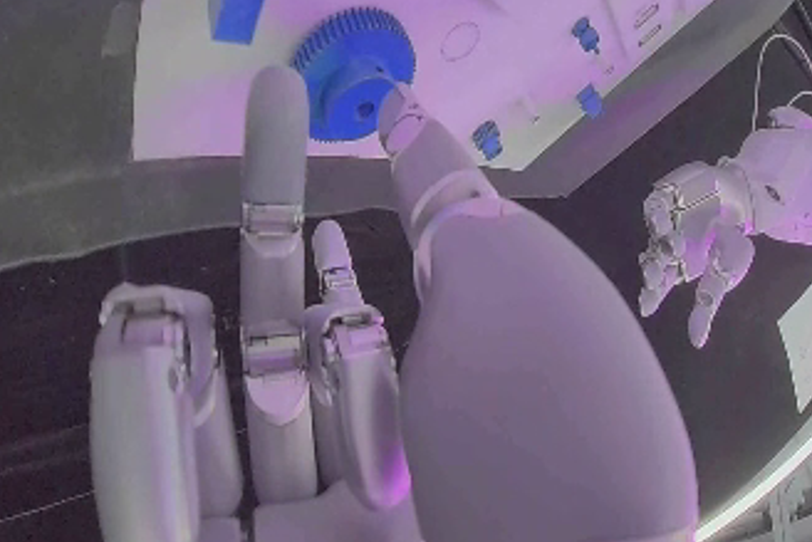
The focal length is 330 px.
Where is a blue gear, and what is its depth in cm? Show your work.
Pixel: (352, 58)
Opposite edges: (342, 13), (371, 131)
Span in pixels = sqrt((371 - 342)**2 + (131 - 13)**2) = 122 px
True span ~ 4.6 cm
Distance from the camera = focal length * true span / span in pixels = 330 * 4.6 / 122 = 12.4 cm
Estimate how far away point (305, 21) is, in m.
0.11
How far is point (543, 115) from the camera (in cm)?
30.3
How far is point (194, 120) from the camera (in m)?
0.12
